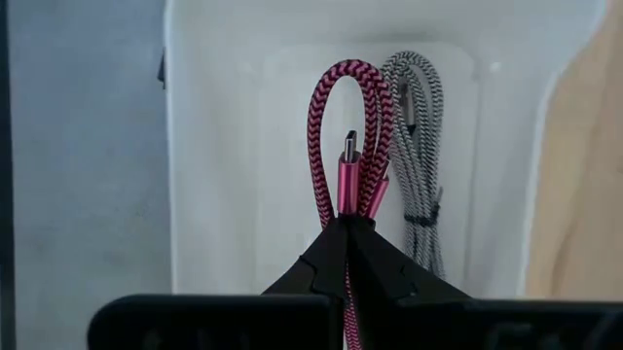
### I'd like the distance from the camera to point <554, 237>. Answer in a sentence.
The distance from the camera to point <554, 237> is 17 cm.

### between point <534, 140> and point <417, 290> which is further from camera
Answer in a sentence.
Comparing point <417, 290> and point <534, 140>, the more distant object is point <534, 140>.

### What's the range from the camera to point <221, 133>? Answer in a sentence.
The estimated depth of point <221, 133> from the camera is 18 cm.

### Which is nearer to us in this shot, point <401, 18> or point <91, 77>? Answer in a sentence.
Of point <401, 18> and point <91, 77>, nearest the camera position is point <401, 18>.

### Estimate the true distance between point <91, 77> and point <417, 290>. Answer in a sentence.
The straight-line distance between point <91, 77> and point <417, 290> is 26 cm.

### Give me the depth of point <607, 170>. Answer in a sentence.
Along the camera's viewing axis, point <607, 170> is 17 cm out.

